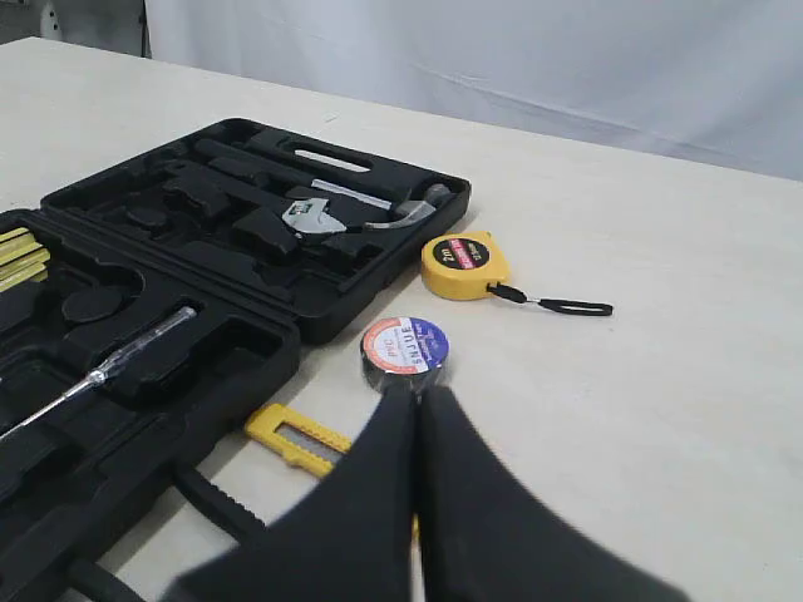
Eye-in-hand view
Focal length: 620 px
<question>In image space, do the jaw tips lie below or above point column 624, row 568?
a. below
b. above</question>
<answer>b</answer>
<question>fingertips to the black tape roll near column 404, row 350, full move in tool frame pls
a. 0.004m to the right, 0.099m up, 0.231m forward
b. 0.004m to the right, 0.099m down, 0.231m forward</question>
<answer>b</answer>
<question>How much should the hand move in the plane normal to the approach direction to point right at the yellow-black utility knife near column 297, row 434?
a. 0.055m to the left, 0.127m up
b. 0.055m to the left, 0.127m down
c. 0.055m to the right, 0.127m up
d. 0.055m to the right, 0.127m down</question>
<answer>b</answer>
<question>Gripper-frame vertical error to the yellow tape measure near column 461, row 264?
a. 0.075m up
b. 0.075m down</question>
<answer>b</answer>
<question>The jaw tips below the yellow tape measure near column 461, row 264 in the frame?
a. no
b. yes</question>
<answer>b</answer>
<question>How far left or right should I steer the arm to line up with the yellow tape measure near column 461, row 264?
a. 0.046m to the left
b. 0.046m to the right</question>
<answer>b</answer>
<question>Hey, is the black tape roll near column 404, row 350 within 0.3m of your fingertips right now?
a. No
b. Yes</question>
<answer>b</answer>
